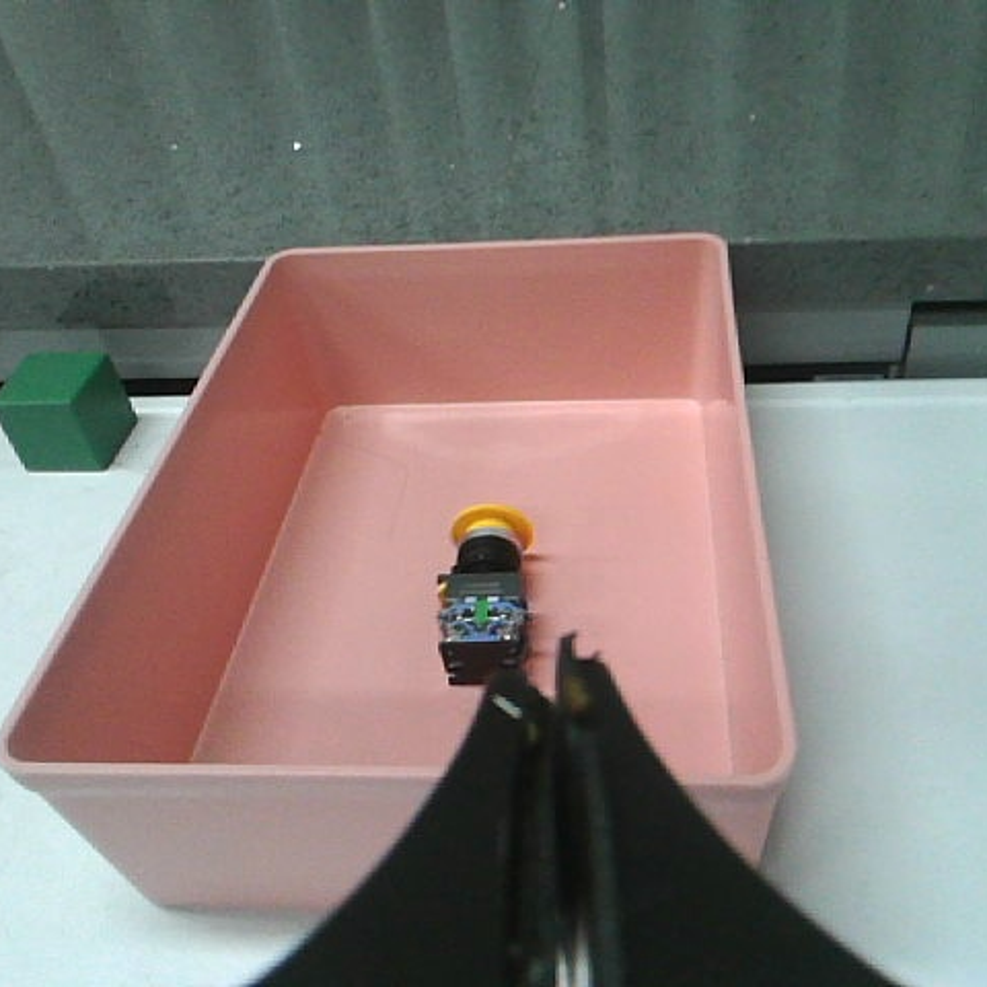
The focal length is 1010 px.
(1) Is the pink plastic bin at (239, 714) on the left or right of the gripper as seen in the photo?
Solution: Left!
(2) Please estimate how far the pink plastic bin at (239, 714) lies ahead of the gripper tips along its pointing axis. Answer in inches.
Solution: Around 10.7 in forward.
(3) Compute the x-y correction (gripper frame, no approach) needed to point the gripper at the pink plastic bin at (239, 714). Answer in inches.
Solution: It's 5.1 in left and 7.1 in down.
